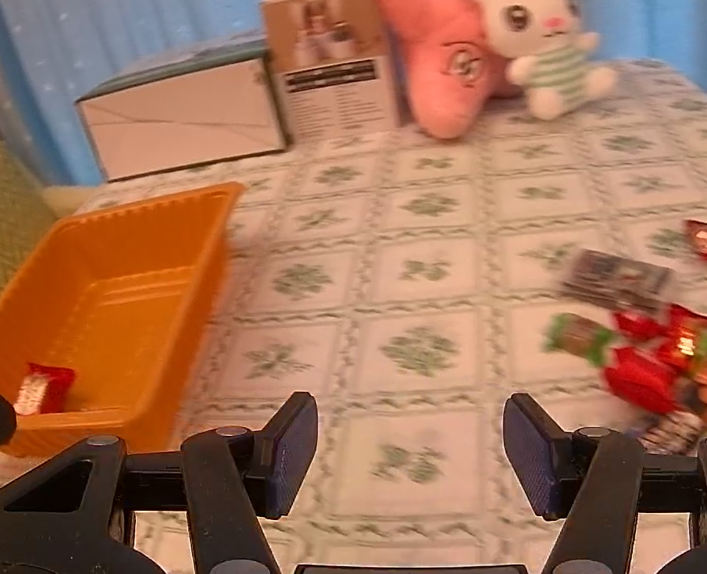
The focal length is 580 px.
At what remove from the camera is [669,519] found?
0.228 meters

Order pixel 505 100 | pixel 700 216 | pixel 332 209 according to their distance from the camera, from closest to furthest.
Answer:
pixel 700 216 → pixel 332 209 → pixel 505 100

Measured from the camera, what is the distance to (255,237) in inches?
21.51

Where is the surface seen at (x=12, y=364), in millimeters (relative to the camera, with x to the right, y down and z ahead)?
(-288, 66, 430)

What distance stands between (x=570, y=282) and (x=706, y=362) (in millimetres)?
115

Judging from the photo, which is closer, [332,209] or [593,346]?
[593,346]

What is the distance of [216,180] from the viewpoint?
67.9cm

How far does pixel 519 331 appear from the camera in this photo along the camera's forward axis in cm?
37.5

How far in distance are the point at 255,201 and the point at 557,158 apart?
12.21 inches

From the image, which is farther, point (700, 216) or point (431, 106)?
point (431, 106)

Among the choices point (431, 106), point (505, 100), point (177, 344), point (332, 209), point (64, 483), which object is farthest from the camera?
point (505, 100)

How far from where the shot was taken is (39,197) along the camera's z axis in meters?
1.305

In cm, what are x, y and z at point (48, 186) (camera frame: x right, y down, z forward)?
(-85.8, -27.0, 145.6)

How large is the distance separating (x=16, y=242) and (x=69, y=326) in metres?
0.875

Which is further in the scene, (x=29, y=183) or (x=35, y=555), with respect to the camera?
(x=29, y=183)

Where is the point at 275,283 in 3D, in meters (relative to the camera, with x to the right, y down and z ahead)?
(-0.065, -0.002, 0.482)

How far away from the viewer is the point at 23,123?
134.5 cm

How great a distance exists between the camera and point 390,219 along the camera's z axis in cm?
51.1

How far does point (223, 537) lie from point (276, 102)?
0.651 meters

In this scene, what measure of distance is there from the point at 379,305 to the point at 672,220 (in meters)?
0.247

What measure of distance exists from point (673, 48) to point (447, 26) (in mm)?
405

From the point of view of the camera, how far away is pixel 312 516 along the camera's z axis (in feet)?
0.992

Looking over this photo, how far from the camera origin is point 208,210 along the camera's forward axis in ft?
1.673
